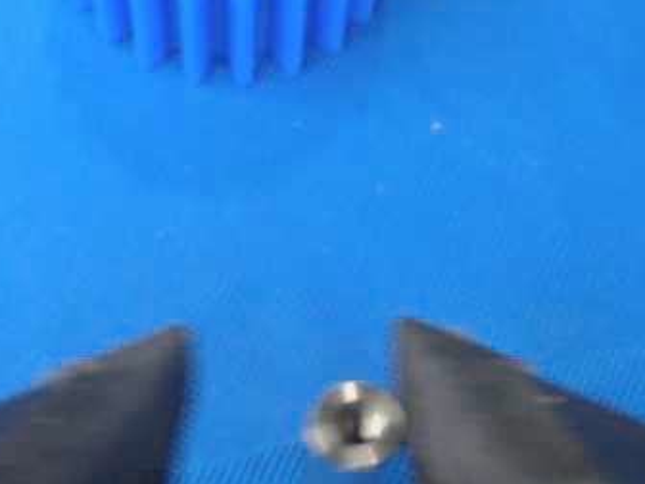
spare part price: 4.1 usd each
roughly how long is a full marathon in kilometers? about 42.2 km
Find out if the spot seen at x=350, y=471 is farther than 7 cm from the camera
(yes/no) Yes.
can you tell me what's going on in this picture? two dark gripper jaws are open on a blue surface, with a small shiny metal piece by the right jaw and part of a blue toothed object at the top.
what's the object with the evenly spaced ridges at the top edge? it looks like a blue toothed gear.
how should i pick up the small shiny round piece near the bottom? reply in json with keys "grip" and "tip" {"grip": "pinch it gently by its outer sides", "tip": "center it between the jaws before closing so it doesn't roll or slip"}
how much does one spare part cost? 4.1 usd
